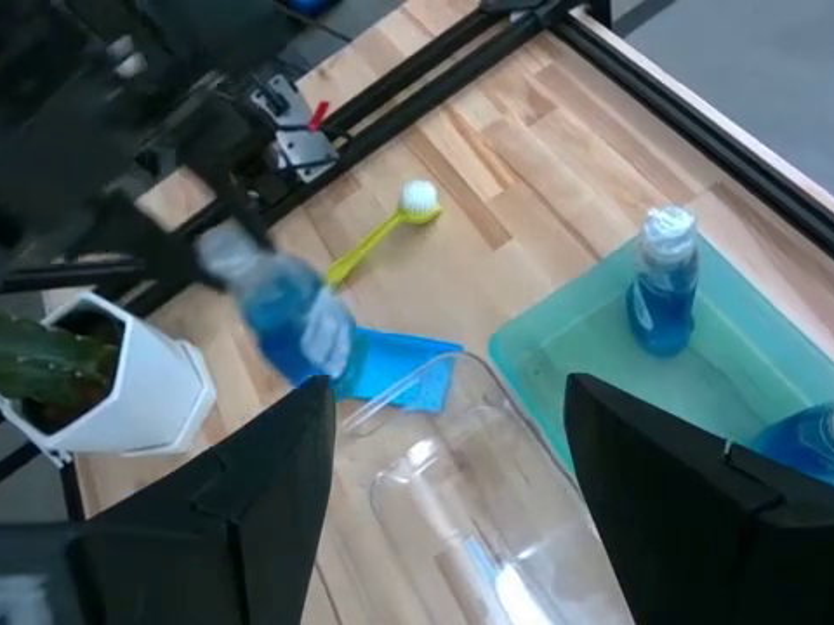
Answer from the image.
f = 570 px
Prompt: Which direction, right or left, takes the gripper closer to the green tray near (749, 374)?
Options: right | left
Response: right

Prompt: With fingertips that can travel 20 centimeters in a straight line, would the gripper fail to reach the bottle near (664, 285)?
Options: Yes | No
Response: Yes

